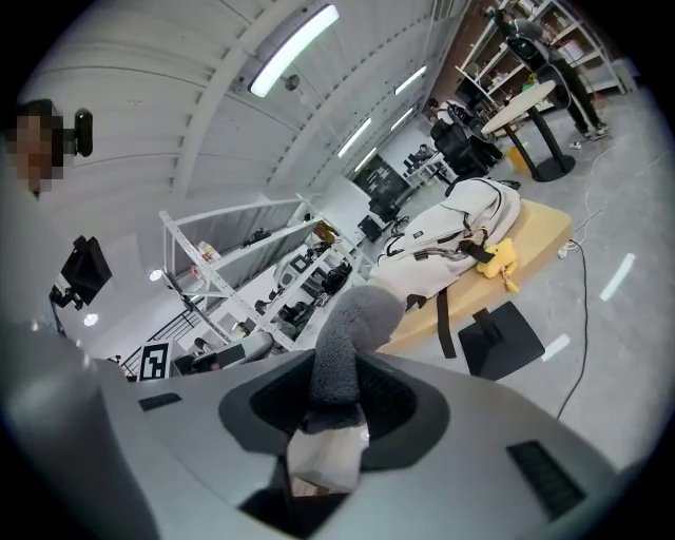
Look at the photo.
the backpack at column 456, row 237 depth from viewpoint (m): 0.35
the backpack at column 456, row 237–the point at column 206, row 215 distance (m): 1.46
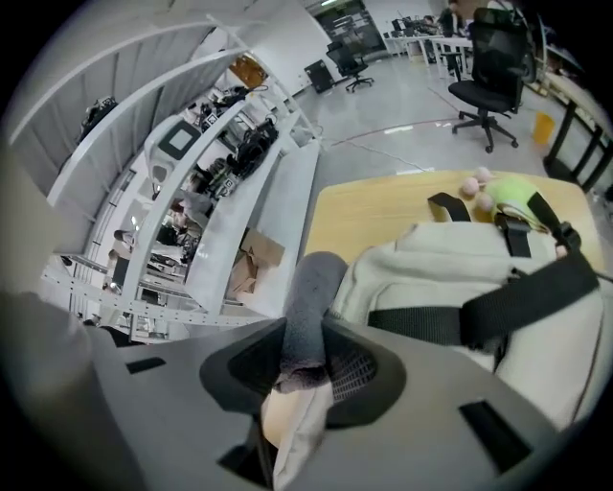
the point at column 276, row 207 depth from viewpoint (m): 1.40
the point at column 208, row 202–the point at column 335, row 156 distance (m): 1.89
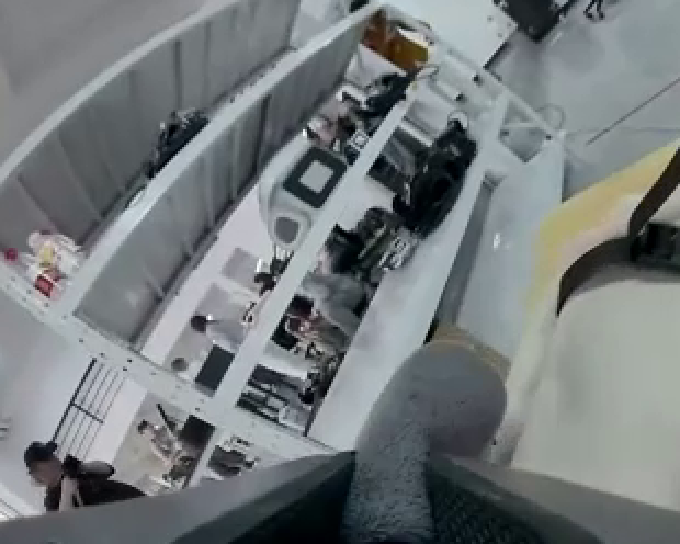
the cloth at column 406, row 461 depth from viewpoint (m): 0.10
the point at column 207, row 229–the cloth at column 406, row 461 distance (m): 1.47
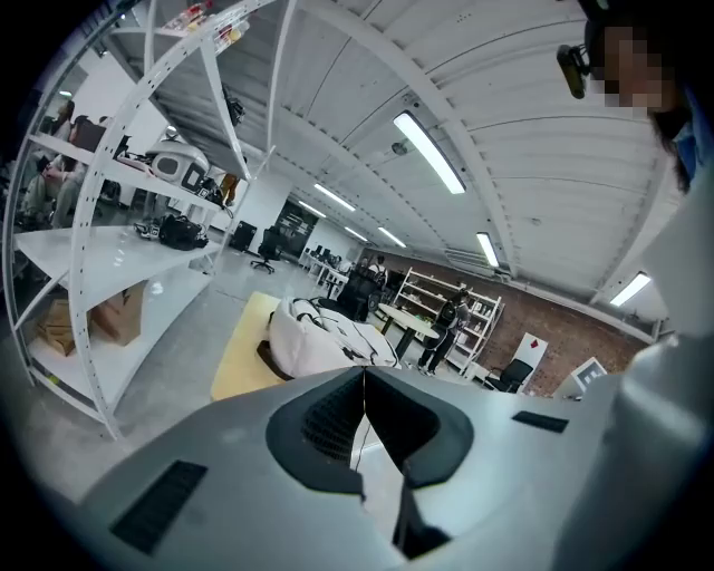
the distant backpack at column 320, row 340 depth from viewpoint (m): 0.39
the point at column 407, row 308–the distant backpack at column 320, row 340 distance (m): 4.93
